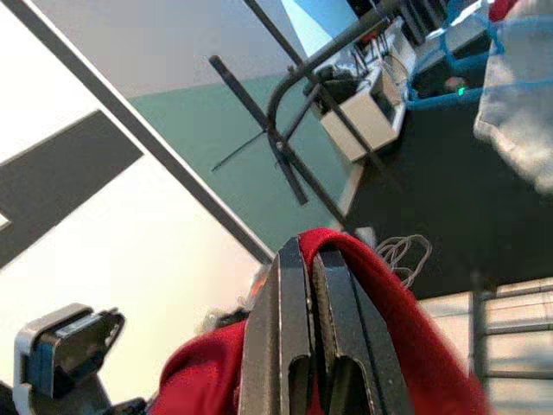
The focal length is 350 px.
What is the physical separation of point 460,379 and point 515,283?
1.109 m

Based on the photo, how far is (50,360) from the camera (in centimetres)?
20.2

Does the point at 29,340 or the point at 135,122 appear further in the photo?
the point at 135,122

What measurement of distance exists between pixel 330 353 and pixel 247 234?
136.0cm

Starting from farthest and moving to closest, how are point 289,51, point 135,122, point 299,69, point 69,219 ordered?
point 135,122
point 69,219
point 289,51
point 299,69

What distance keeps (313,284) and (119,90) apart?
1361 mm

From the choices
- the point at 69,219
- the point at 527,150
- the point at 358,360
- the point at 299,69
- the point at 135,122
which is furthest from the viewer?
the point at 135,122

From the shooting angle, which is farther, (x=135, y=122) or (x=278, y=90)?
(x=135, y=122)

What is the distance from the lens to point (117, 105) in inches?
48.09

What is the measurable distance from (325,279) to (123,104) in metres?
1.338

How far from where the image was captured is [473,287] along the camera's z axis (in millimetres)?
923

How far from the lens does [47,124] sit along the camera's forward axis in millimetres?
1051

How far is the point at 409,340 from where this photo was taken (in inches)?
3.83

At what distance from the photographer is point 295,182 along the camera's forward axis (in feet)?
2.088

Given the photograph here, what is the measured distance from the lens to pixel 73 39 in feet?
3.925

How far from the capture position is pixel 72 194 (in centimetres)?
103.2

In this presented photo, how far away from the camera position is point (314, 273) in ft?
0.294

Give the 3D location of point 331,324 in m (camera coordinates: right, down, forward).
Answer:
(0.011, 0.026, 0.072)

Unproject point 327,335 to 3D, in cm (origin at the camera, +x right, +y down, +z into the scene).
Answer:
(1.0, 2.8, 7.1)

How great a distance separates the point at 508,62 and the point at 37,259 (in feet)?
3.614

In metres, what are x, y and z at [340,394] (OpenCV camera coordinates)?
(0.012, 0.038, 0.068)

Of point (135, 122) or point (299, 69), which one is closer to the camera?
point (299, 69)
